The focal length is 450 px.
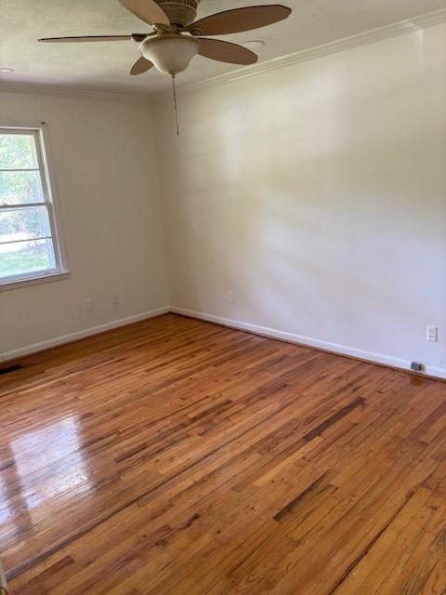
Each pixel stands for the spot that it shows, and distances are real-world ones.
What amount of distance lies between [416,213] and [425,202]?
0.10 m

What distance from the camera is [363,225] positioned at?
357 centimetres

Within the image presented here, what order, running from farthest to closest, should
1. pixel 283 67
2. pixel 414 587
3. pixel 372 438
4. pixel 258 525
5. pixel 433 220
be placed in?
pixel 283 67, pixel 433 220, pixel 372 438, pixel 258 525, pixel 414 587

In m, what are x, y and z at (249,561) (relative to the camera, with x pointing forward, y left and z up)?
(1.84, -0.11, -1.09)

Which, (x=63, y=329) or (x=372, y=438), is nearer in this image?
(x=372, y=438)

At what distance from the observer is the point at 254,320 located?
469cm

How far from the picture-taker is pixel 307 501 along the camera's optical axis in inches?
85.4

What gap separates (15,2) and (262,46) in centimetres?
180

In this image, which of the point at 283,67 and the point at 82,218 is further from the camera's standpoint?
the point at 82,218

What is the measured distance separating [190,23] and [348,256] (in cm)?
218

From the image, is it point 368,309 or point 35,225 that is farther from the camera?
point 35,225

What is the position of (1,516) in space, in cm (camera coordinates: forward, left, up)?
(221, 109, -108)

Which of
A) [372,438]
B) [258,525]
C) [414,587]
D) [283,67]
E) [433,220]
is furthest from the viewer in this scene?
[283,67]

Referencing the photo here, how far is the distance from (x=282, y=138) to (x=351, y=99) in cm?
70

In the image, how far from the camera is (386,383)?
11.0 feet

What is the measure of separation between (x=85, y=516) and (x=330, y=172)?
3014 mm

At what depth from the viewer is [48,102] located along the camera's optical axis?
434 centimetres

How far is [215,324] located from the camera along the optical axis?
16.6 feet

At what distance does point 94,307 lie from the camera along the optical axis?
497 centimetres

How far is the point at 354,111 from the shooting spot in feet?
11.3

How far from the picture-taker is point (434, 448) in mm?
2520

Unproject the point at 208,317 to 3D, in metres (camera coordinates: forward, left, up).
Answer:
(5.19, 0.17, -0.23)

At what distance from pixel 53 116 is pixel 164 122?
3.96ft
